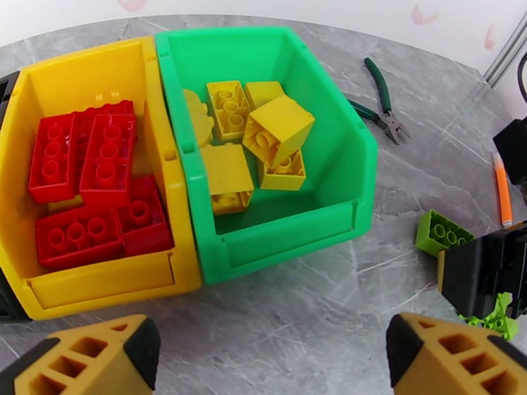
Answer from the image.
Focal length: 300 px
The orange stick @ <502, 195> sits thirty-seven centimetres from the gripper's fingertips.
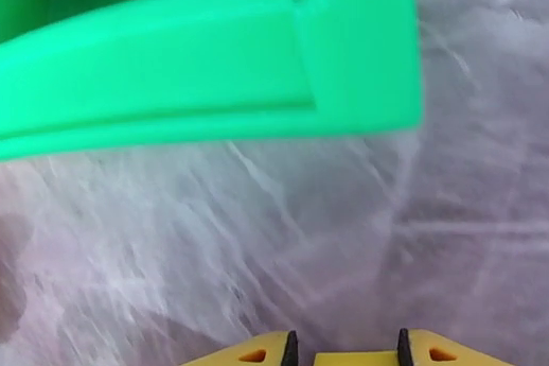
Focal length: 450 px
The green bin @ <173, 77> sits seven centimetres from the gripper's fingertips.
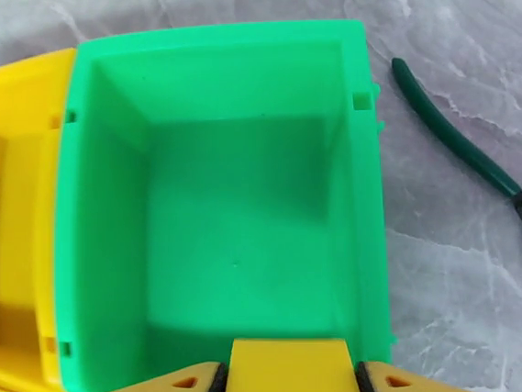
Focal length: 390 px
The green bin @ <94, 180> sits eleven centimetres from the gripper's fingertips.
